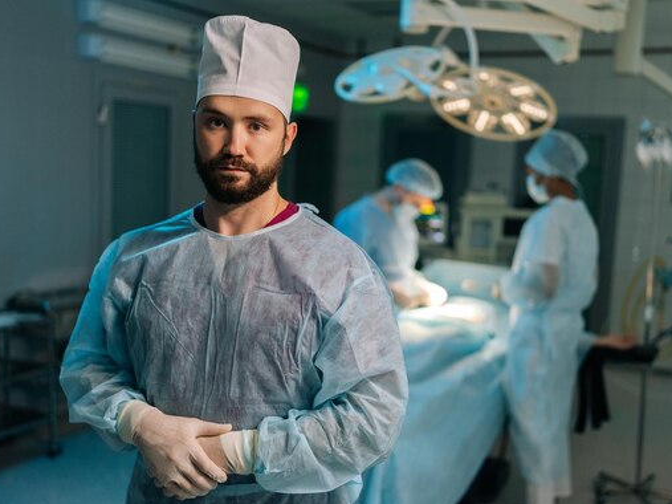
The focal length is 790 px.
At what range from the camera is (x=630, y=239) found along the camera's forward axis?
16.8 ft

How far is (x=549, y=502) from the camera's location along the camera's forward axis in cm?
284

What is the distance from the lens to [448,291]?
4.04 m

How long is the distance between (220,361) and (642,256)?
4.36 meters

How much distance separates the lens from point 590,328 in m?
5.23

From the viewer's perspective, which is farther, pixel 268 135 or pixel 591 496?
pixel 591 496

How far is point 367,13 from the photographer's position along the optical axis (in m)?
4.83

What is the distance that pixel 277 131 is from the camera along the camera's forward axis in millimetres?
1313

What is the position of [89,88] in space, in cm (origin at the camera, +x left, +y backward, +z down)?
(106, -342, -70)

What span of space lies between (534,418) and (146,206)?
1607 mm

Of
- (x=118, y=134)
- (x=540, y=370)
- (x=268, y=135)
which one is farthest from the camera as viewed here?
(x=118, y=134)

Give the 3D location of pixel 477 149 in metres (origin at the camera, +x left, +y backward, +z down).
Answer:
(-1.01, -5.60, -0.73)

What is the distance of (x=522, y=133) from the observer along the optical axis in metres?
3.11

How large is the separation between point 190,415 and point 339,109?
4.82m

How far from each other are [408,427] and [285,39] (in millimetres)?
1377

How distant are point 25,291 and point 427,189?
2.03m

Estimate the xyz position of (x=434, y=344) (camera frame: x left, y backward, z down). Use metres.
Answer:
(-0.36, -2.86, 0.34)

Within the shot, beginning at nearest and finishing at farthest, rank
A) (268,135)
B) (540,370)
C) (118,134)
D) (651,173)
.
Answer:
1. (268,135)
2. (540,370)
3. (118,134)
4. (651,173)

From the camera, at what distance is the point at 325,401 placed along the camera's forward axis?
131 centimetres

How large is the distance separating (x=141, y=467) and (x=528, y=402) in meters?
1.83

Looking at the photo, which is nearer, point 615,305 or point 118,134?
point 118,134

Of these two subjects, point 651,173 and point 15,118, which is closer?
point 15,118

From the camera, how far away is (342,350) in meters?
1.27
